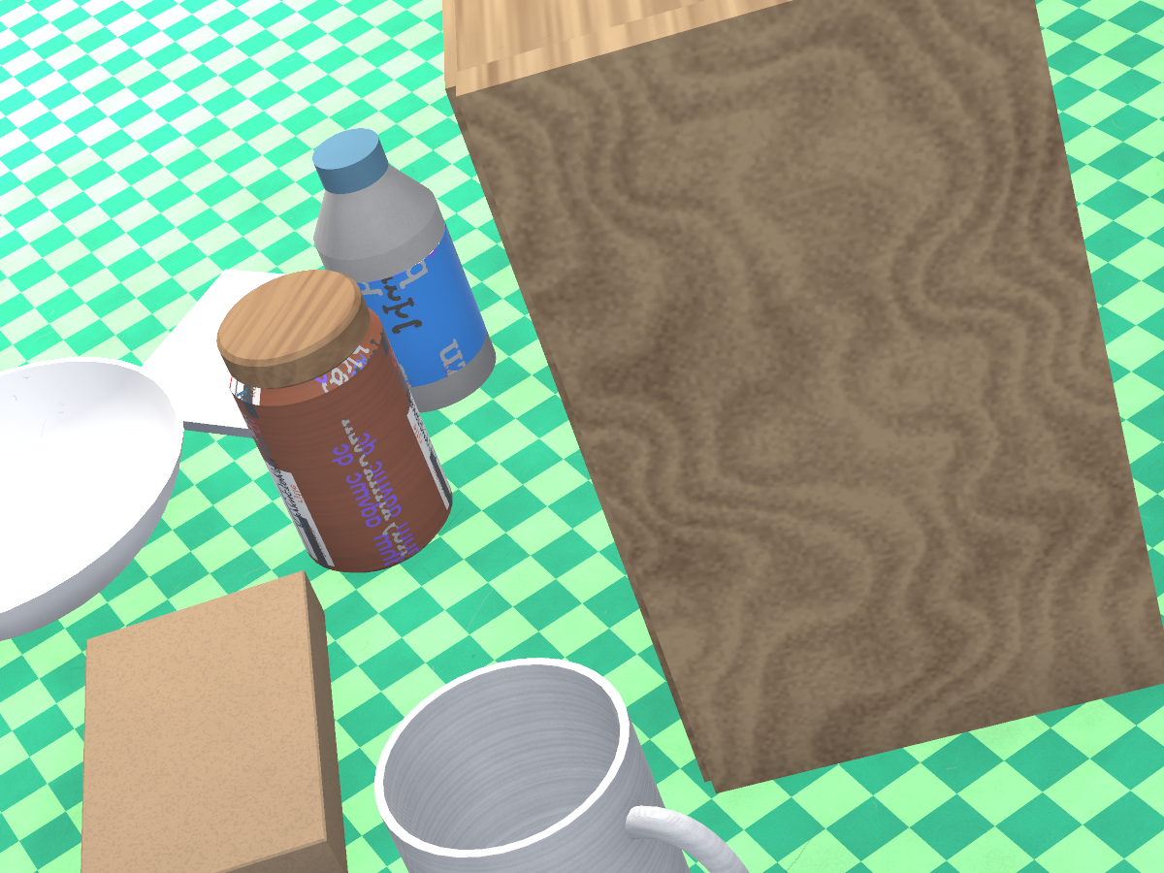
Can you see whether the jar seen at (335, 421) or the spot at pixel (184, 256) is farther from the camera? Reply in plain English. The spot at pixel (184, 256) lies farther out.
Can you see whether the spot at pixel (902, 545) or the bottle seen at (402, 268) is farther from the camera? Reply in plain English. The bottle seen at (402, 268) lies farther out.
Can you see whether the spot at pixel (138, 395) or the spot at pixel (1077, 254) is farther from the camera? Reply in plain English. The spot at pixel (138, 395) lies farther out.
